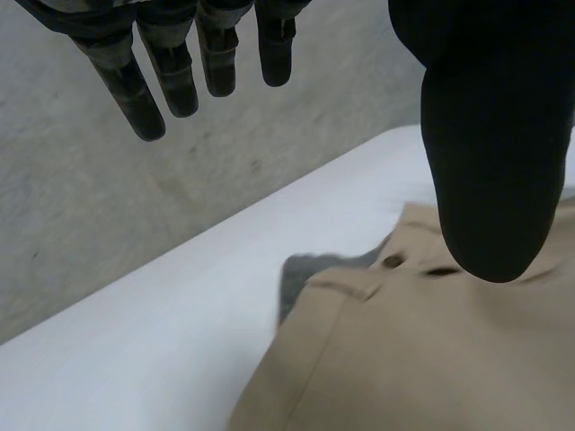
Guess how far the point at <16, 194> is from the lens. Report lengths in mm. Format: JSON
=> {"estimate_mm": 524}
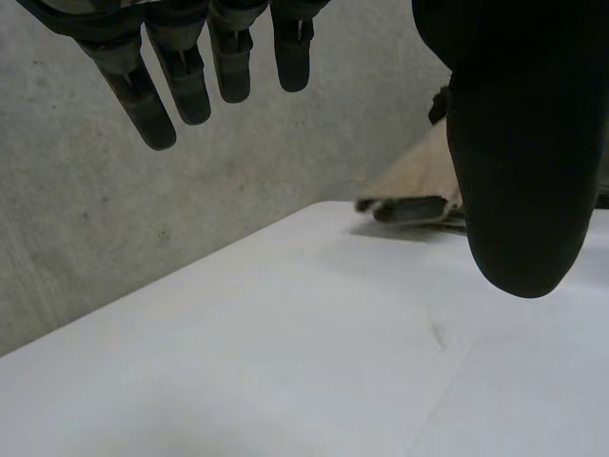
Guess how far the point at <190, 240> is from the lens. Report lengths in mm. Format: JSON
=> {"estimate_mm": 735}
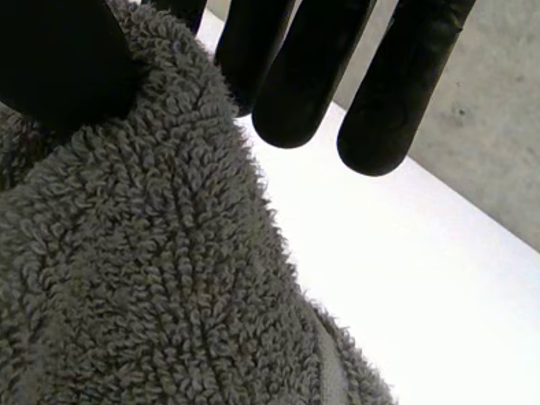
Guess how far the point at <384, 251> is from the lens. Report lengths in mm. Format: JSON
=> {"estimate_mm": 444}
